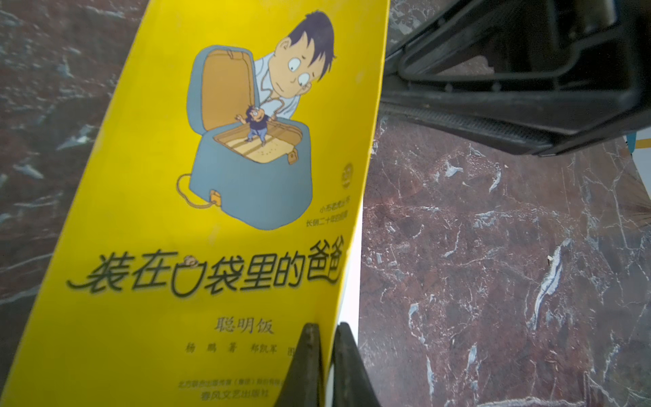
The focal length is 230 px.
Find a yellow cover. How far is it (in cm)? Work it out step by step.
Pixel: (197, 263)
Endpoints: (81, 181), (353, 234)
Apparent size = √((353 − 81)² + (234 − 181)²) = 277 px
Physical size ≈ 13.0 cm
Distance from the camera = focal length × physical size / apparent size = 230 × 13.0 / 277 = 10.8 cm
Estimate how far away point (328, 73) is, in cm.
12.4
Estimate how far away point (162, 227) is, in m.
0.111
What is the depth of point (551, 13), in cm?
8.2
